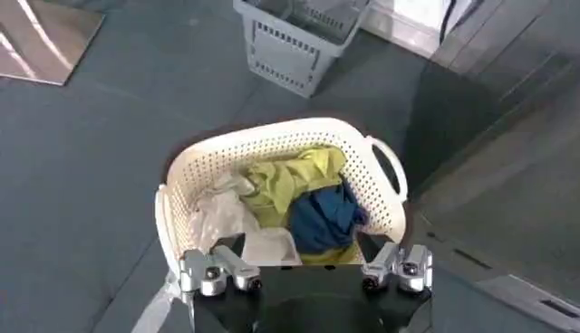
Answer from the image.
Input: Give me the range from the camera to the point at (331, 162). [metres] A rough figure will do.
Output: 0.57
